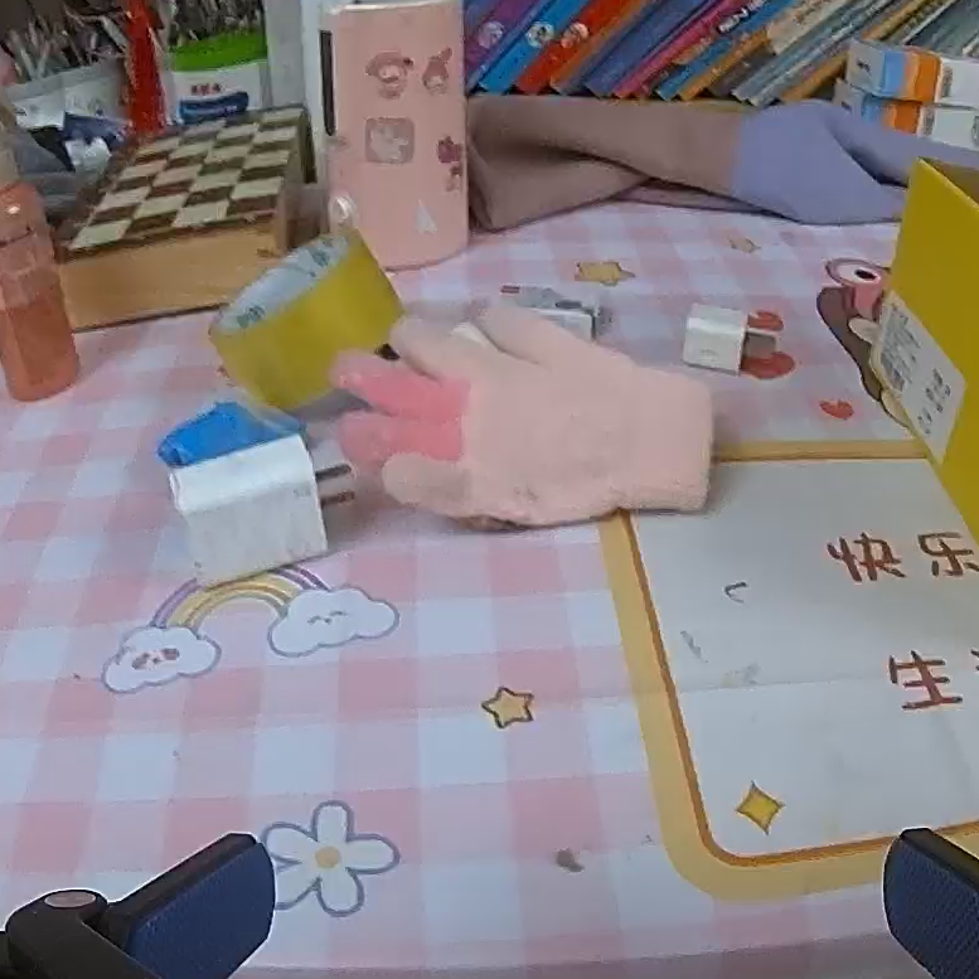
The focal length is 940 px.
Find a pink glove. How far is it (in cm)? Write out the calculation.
Location: (542, 430)
Edges: (350, 414), (713, 414)
Size in the image = 713 - 350 = 363 px
True size ≈ 13.9 cm
Distance = focal length · true size / size in the image = 940 · 13.9 / 363 = 36.0 cm
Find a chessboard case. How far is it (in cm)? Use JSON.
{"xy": [190, 208], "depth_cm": 47.9}
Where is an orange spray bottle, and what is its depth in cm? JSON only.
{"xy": [6, 260], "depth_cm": 36.1}
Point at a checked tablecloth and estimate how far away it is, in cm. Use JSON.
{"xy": [74, 727], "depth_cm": 27.8}
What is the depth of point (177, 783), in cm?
26.7
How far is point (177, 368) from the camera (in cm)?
43.8
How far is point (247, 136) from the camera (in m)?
0.584
